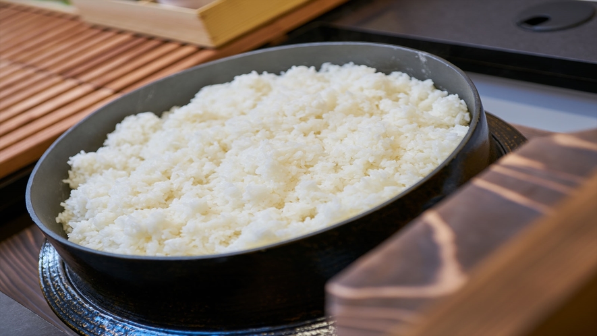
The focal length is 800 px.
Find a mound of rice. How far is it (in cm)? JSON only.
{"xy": [258, 162], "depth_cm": 58.2}
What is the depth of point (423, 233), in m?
0.379
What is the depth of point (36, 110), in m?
0.888
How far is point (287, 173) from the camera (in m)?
0.573
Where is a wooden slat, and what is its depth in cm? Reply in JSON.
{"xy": [151, 68], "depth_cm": 92.8}
